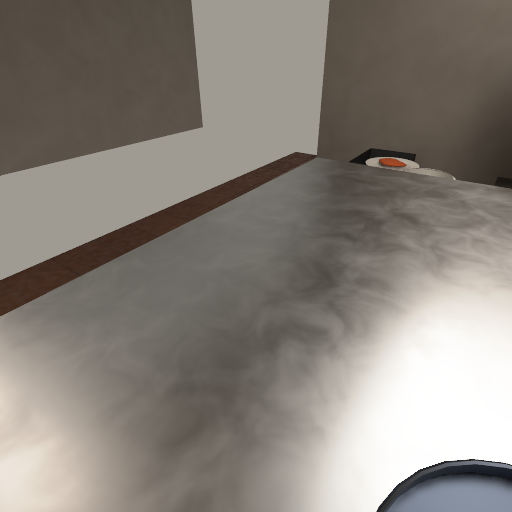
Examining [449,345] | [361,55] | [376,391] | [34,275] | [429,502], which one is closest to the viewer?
[429,502]

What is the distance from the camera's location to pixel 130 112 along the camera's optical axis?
15.376 feet

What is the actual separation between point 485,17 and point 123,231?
10.815ft

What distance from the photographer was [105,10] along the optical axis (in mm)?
4033

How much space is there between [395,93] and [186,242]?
3504 mm

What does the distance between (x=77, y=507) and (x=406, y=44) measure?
379.6cm

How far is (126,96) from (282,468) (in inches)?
207.00

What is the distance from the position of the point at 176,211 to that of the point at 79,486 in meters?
2.675

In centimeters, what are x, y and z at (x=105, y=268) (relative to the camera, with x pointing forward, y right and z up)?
(40.6, -18.4, -1.5)

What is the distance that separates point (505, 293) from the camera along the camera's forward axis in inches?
13.96

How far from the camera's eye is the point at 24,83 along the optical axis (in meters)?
3.590

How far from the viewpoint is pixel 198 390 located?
0.845 ft

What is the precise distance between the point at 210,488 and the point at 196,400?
62mm

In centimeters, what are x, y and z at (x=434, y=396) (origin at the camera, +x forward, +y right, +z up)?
(25.0, 13.4, -10.6)

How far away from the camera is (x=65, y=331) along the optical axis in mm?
314

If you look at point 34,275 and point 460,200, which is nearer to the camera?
point 460,200

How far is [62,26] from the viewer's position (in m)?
3.720

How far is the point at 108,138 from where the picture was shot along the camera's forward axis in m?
4.537

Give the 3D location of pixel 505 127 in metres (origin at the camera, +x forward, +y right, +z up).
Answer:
(2.868, 2.151, 1.108)

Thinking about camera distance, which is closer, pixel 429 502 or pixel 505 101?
pixel 429 502

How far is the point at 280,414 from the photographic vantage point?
0.240 meters

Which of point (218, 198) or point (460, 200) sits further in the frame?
point (218, 198)

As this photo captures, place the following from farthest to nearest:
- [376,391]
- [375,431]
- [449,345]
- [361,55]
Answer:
[361,55], [449,345], [376,391], [375,431]
